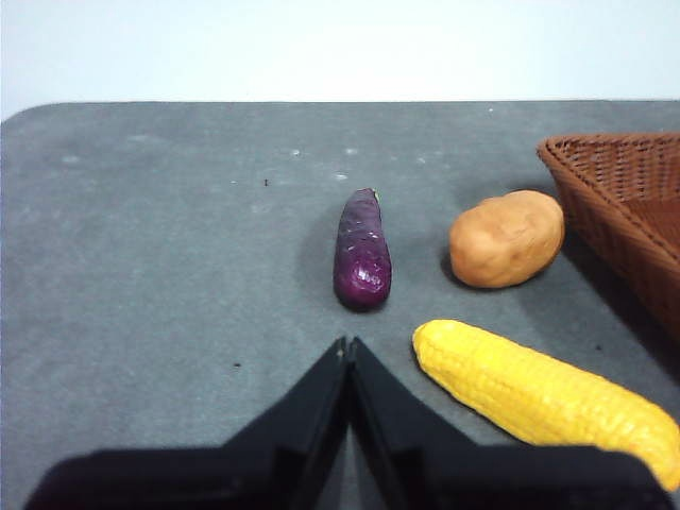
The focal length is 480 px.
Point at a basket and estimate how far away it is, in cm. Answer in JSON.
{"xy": [617, 181], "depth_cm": 44.6}
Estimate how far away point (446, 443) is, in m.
0.078
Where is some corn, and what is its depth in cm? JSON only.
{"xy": [546, 401], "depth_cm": 22.3}
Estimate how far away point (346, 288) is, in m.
0.310
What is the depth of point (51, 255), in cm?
37.0
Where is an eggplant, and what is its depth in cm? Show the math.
Location: (362, 266)
Edges: (336, 249), (387, 249)
Size in the image = 387 − 336 = 51 px
True size ≈ 3.5 cm
Depth = focal length × true size ÷ size in the image = 480 × 3.5 ÷ 51 = 32.9 cm
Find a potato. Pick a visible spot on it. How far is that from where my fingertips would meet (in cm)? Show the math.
Where the fingertips would meet: pixel (347, 353), depth ≈ 13.3 cm
Potato: pixel (504, 239), depth ≈ 31.8 cm
Forward = object depth − fingertip depth = 31.8 − 13.3 = 18.5 cm
Right of the fingertips ≈ 10.3 cm
Down from the fingertips ≈ -3.8 cm
Distance = √(forward² + right² + down²) = √(18.5² + 10.3² + (-3.8)²) = 21.5 cm
